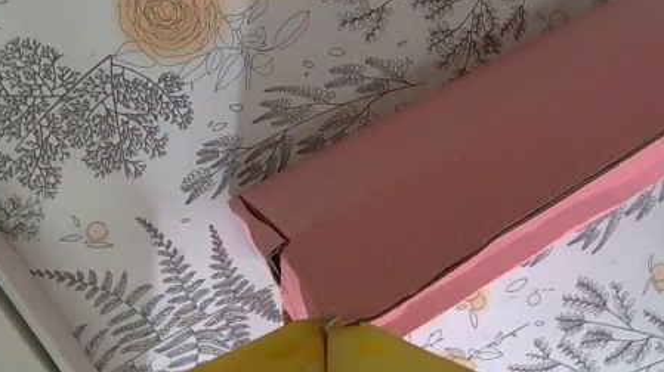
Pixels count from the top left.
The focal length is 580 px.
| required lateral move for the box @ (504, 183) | right |
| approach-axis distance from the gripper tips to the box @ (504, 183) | 0.037 m |
